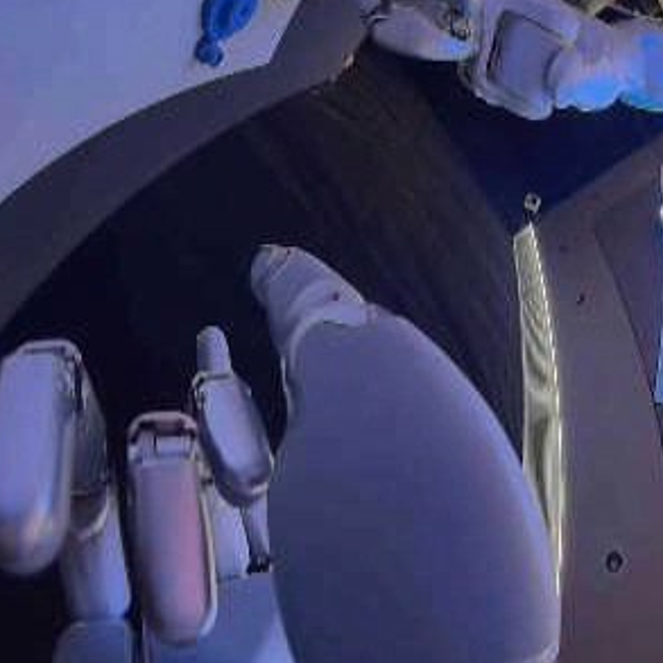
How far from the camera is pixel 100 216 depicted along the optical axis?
0.254 metres

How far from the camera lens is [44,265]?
0.201m

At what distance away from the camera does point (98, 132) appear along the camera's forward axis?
0.586 ft

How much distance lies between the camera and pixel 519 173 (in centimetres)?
254.8

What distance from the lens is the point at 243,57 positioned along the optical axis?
298mm

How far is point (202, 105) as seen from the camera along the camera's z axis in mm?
308

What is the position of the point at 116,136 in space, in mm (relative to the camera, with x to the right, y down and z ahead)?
(-177, -143, 206)

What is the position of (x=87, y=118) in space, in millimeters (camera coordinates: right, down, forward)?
(-167, -132, 158)

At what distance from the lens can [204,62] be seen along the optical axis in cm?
22.8

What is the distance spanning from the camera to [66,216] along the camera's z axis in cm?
20.1

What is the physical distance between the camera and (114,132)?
19.9 centimetres

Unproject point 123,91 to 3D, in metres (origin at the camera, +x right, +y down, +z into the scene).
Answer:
(-0.150, -0.155, 0.176)
